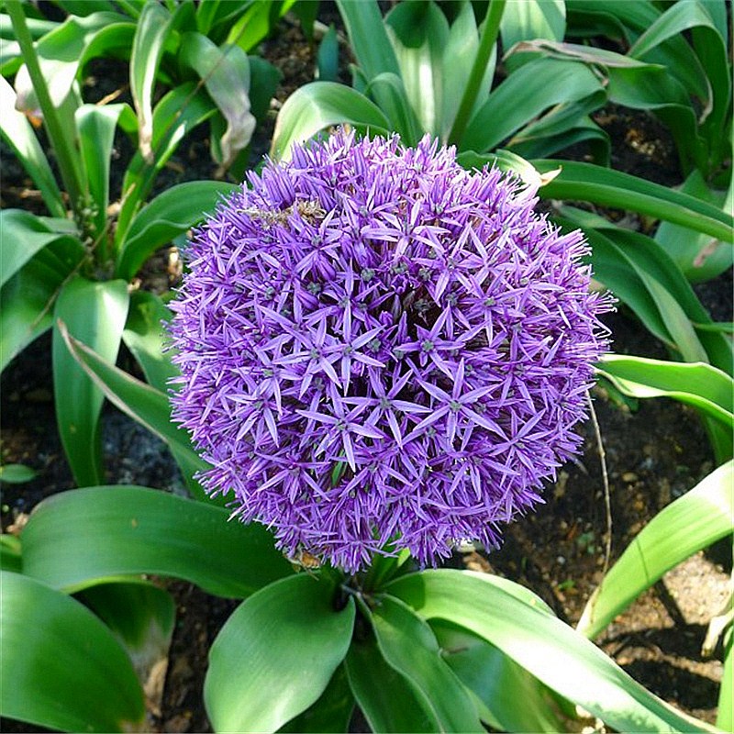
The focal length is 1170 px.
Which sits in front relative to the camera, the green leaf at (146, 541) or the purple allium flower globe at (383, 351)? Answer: the purple allium flower globe
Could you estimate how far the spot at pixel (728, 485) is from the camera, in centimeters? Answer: about 55.2 centimeters
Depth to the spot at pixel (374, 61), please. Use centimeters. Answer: about 69.2 centimeters
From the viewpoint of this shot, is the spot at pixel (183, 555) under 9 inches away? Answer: nope
